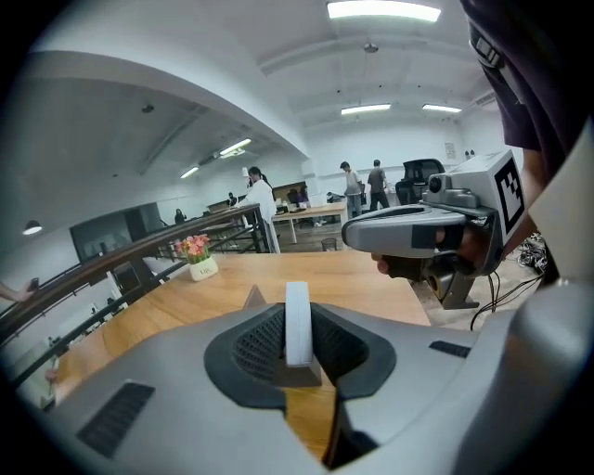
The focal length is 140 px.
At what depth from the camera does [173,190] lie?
176.36 inches

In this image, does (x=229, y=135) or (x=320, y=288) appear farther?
(x=229, y=135)

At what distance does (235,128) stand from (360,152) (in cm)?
391.0

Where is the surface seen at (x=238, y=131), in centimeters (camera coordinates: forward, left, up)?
(343.6, 177.6, 311.5)

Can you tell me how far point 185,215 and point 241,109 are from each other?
568.3cm

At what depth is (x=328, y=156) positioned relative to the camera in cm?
424.5

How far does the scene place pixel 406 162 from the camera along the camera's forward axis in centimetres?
88.9

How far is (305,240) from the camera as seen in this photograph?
3361 mm

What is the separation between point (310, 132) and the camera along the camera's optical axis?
159.07 inches

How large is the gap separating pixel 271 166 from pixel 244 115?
140.72 inches

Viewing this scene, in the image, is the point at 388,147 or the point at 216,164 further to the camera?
the point at 216,164

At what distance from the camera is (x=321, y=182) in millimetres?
4642

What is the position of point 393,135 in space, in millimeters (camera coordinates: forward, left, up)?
(3459, -3095, 3236)

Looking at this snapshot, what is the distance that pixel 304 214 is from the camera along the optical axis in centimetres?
200.8

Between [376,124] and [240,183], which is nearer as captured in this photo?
[376,124]

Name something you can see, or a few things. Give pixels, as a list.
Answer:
- container (253,296)
- remote (298,319)

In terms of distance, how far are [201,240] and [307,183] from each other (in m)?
4.557

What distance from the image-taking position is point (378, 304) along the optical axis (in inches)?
13.15
